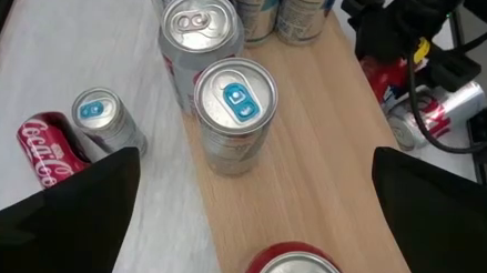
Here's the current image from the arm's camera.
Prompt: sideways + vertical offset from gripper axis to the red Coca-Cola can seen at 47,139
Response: 220 mm to the left, then 139 mm down

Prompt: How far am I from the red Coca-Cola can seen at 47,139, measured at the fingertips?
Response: approx. 393 mm

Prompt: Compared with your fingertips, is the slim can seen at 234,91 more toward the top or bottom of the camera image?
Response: top

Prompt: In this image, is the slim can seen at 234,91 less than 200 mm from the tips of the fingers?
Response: yep

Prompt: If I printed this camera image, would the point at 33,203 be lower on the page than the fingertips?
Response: yep

